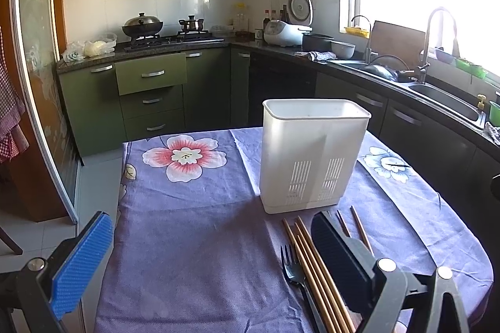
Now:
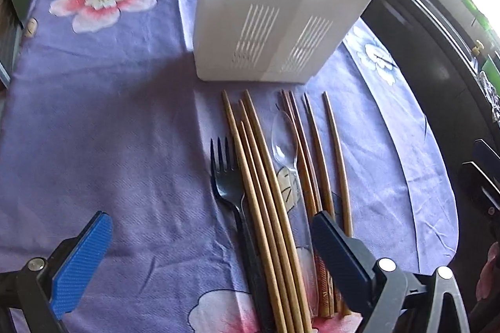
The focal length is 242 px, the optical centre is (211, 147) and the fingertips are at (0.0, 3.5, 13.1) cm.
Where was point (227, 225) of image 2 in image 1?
[296, 296]
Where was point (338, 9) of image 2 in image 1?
[345, 149]
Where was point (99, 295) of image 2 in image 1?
out of view
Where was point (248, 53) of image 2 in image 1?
[296, 191]
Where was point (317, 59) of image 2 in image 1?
[340, 186]
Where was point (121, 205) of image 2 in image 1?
[225, 289]
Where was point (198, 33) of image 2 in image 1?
[264, 185]
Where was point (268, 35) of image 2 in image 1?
[307, 178]
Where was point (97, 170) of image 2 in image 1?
[205, 270]
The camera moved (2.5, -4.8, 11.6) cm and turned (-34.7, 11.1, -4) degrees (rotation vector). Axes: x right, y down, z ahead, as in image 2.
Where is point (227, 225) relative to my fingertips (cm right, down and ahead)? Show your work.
Match in image 1: (296, 296)
Lens distortion: too large to triangulate
Depth ≈ 18.0 cm
Right of the camera ≈ 1.2 cm
Down from the camera ≈ 6.0 cm
Offset = (right, down, depth) - fingertips = (1.2, 6.0, 18.0) - (0.0, 3.5, 13.1) = (1.2, 2.5, 4.9) cm
Between the fingers? no
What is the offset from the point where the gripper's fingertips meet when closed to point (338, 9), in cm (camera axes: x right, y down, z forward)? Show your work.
Match in image 1: (345, 149)
Lens distortion: too large to triangulate
Depth ≈ 15.3 cm
Right of the camera ≈ 10.4 cm
Down from the camera ≈ -11.3 cm
Offset = (right, down, depth) - fingertips = (10.4, -11.3, 15.3) - (0.0, 3.5, 13.1) = (10.4, -14.8, 2.2) cm
Between the fingers? no
